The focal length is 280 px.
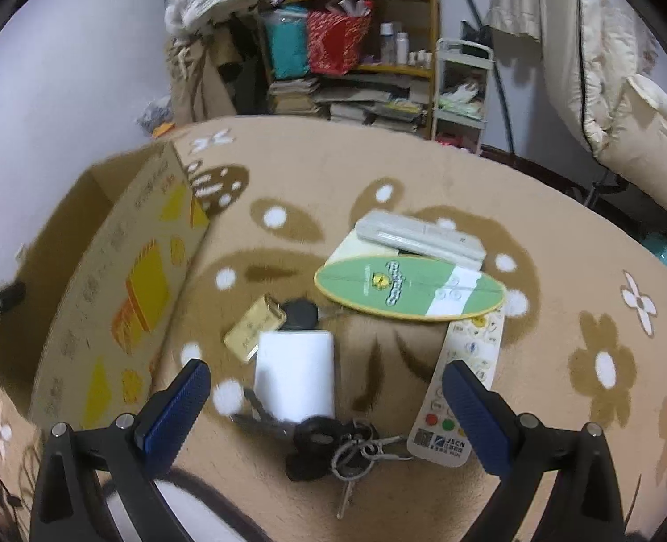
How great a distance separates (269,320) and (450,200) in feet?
0.75

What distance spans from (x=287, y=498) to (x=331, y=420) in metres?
0.07

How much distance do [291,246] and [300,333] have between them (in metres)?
0.10

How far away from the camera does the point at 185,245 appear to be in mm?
235

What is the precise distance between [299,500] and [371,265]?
0.18 m

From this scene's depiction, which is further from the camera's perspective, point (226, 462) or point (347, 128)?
point (347, 128)

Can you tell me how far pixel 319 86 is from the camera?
96.7cm

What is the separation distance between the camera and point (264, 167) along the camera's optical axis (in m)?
0.34

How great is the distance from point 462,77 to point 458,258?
3.310ft

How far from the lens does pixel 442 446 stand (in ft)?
0.43

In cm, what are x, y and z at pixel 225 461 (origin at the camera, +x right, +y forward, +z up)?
(-7.4, 14.5, -13.0)

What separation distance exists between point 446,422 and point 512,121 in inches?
51.23

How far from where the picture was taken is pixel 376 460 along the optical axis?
5.51 inches

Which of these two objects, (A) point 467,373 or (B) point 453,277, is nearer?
(A) point 467,373

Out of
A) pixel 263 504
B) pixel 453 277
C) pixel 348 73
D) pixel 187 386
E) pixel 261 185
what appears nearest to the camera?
pixel 187 386

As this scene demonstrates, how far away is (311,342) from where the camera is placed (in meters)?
0.17

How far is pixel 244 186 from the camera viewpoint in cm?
31.6

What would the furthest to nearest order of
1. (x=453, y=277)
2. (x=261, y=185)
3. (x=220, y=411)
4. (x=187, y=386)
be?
1. (x=261, y=185)
2. (x=453, y=277)
3. (x=220, y=411)
4. (x=187, y=386)

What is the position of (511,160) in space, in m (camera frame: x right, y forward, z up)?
(0.844, 1.026, 0.529)

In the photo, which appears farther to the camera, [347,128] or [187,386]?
[347,128]

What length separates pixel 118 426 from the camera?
0.05m

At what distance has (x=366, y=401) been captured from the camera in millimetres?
169

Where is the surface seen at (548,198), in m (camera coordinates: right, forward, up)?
(0.308, 0.296, 0.108)
